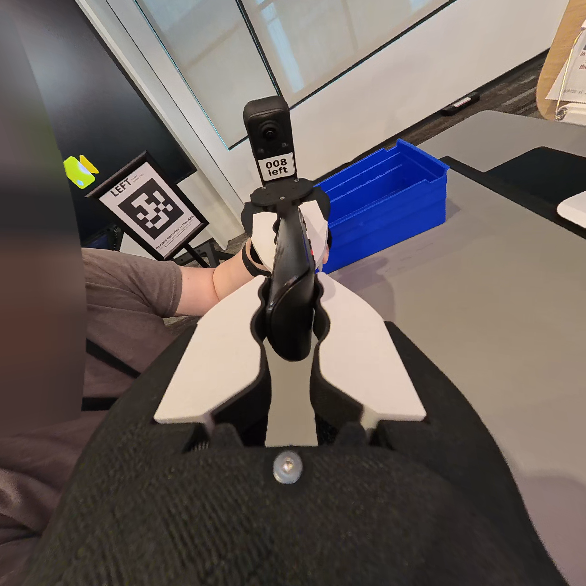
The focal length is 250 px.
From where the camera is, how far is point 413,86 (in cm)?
235.4

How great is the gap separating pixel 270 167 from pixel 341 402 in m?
0.28

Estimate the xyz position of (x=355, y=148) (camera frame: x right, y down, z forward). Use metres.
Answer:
(0.662, -1.531, 2.646)

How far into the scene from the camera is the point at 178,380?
7.3 cm

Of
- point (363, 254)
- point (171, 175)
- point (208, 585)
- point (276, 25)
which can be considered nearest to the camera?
point (208, 585)

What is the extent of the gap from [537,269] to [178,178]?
1.52 metres

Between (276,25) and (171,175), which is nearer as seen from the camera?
(171,175)

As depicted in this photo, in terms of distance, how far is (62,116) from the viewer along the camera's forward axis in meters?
1.15

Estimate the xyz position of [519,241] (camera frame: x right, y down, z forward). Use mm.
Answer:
(319, -72, 353)

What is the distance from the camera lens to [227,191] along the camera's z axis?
104.58 inches

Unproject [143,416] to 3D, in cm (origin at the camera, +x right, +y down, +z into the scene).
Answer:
(-3.8, 3.1, 6.3)

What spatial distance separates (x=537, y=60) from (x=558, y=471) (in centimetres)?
369.7

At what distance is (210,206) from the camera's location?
2700 millimetres

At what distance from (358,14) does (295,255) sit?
3.10 meters

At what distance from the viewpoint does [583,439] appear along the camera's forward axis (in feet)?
0.68

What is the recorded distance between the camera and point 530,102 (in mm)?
1901

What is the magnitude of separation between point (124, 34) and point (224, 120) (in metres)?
0.90

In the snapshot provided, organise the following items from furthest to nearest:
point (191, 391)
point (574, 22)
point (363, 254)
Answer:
1. point (363, 254)
2. point (574, 22)
3. point (191, 391)

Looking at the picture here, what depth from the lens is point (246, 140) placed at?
255.1 centimetres

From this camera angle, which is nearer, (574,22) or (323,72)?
(574,22)

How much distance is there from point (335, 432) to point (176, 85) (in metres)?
3.03

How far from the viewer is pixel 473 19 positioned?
6.877 feet

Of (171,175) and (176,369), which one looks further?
(171,175)
